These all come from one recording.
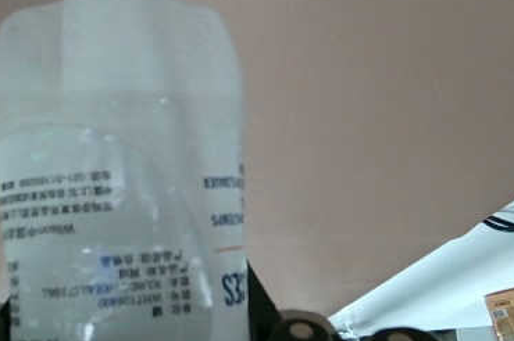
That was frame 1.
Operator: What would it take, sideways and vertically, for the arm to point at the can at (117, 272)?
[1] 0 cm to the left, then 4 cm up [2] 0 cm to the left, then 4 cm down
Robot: [1] 0 cm to the left, then 4 cm up
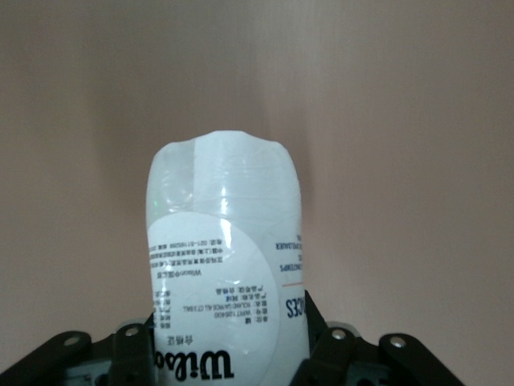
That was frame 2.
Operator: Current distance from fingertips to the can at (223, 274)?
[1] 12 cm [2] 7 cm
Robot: [2] 7 cm
